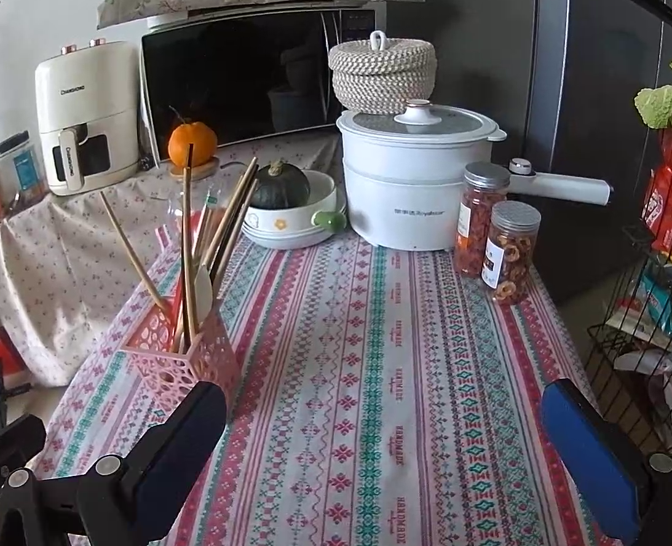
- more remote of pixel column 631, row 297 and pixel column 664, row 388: pixel column 631, row 297
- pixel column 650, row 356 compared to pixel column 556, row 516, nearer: pixel column 556, row 516
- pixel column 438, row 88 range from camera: 30.4 inches
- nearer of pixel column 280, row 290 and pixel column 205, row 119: pixel column 280, row 290
